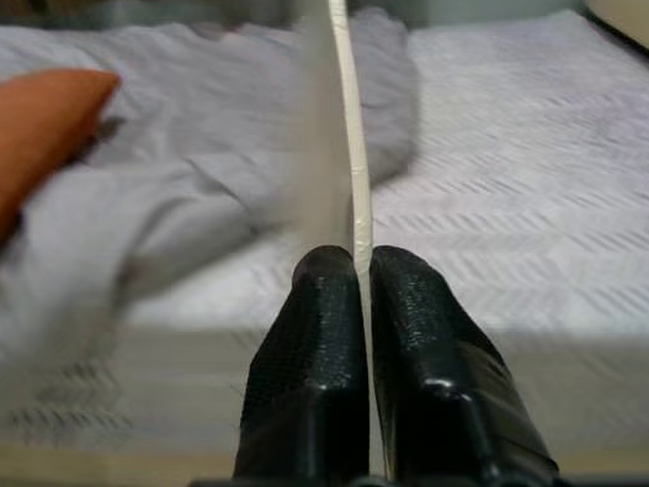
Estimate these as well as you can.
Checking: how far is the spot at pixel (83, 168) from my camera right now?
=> 61.1 cm
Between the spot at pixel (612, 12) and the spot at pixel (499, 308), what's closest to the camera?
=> the spot at pixel (499, 308)
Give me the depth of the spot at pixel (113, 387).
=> 52.7 cm
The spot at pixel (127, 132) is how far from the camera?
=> 79.3 cm
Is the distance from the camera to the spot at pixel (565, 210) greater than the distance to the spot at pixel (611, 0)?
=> no
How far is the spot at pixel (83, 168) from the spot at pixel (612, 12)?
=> 94.9 cm
